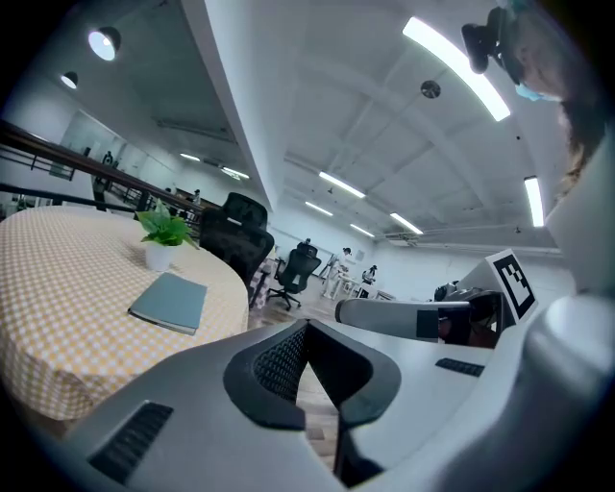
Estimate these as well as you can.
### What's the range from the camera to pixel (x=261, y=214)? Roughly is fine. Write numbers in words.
three feet

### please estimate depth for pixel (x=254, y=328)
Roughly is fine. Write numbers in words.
five feet

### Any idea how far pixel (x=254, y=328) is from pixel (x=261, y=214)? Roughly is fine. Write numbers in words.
four feet

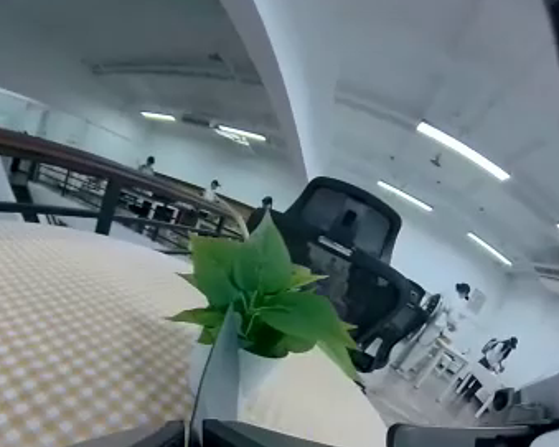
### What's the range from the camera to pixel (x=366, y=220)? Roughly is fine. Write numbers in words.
two feet

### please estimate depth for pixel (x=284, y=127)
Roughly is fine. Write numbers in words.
ten feet

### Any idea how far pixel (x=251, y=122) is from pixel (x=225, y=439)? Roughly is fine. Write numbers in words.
nineteen feet

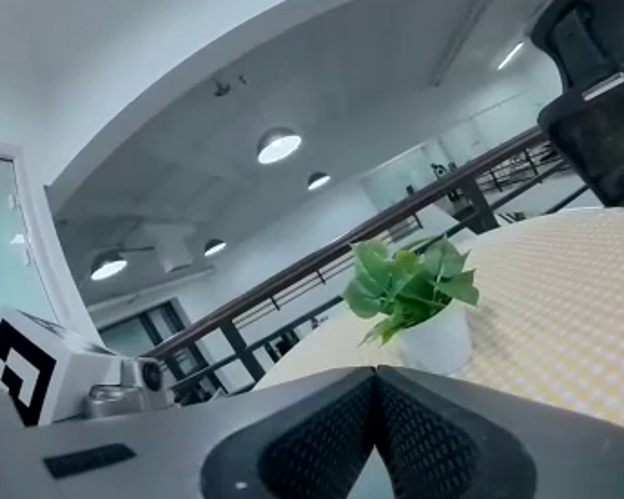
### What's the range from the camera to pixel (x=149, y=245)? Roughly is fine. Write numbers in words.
fourteen feet

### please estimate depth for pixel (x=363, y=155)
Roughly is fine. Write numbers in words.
sixteen feet

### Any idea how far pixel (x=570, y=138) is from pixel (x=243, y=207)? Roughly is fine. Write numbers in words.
eighteen feet

